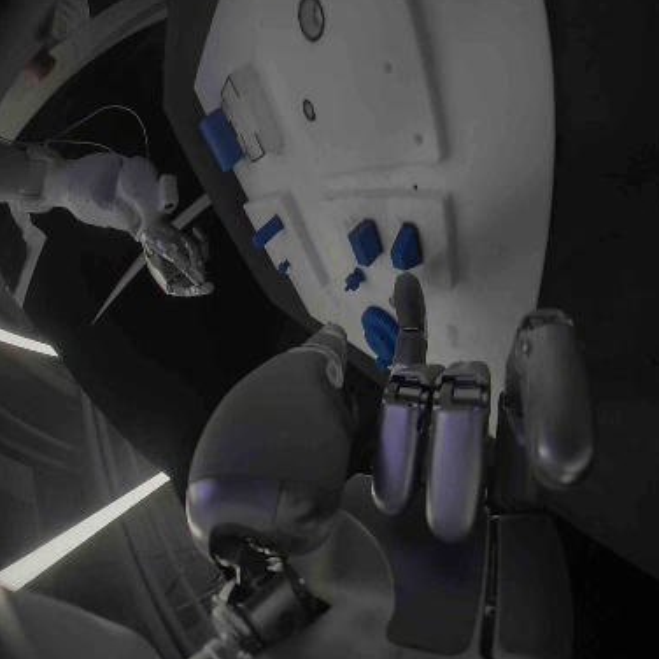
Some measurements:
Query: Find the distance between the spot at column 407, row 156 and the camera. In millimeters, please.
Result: It's roughly 103 mm from the lens.
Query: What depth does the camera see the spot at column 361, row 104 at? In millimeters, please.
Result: 102 mm from the camera.
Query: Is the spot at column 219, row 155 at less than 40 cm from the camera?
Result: Yes
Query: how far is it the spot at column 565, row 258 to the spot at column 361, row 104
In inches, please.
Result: Somewhere around 4.6 in.
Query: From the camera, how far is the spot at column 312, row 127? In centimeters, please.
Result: Its depth is about 14.0 cm.
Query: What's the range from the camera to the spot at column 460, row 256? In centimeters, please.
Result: Maybe 12.2 cm.
